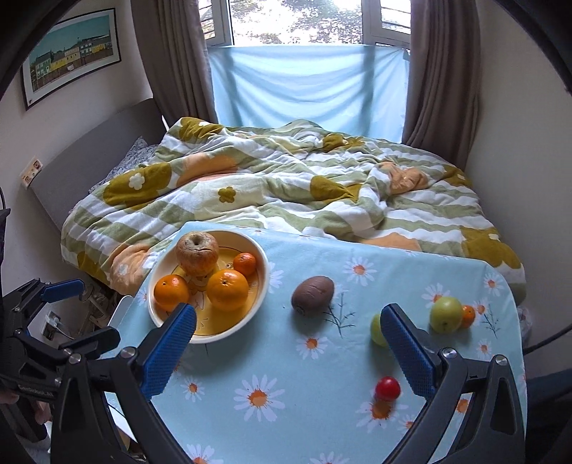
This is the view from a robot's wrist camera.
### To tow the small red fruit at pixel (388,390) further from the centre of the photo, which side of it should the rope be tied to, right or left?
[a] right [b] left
a

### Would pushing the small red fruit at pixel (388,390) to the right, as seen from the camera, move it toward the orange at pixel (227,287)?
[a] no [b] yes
a

